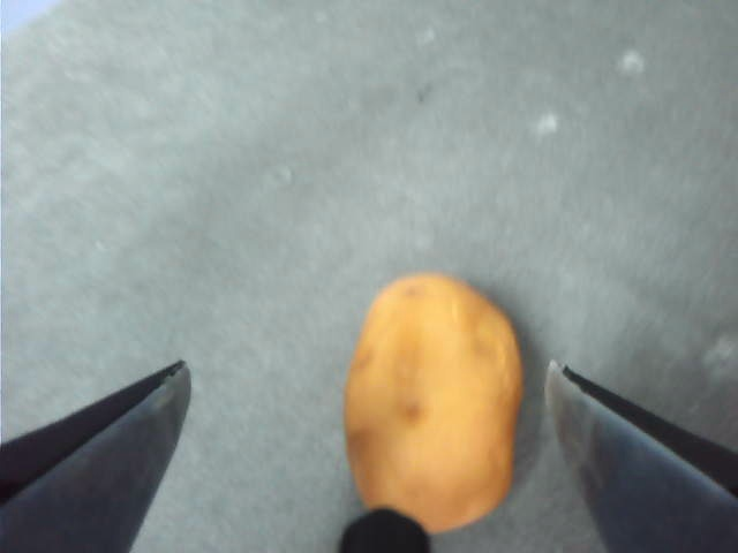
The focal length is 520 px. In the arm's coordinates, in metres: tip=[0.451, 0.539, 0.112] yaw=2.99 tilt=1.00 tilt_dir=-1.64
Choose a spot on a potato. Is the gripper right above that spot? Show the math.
Potato: at (434, 386)
Spot straight below the gripper: (390, 421)
Offset right in the image: about 0.014 m
Offset up in the image: about 0.009 m
Image right, in the arm's axes = (cos(yaw), sin(yaw)) = (cos(2.99), sin(2.99)) = (-0.989, 0.151)
Image up, in the arm's axes = (-sin(yaw), cos(yaw)) = (-0.151, -0.989)
Move = offset right * image right + offset up * image up = 0.014 * (-0.989, 0.151) + 0.009 * (-0.151, -0.989) = (-0.015, -0.007) m
Goal = tip + move = (0.451, 0.539) + (-0.015, -0.007) = (0.436, 0.532) m
Length of the move = sqrt((-0.015)^2 + (-0.007)^2) = 0.017 m
Lined up (within 0.02 m)? 0.017 < 0.02, so yes
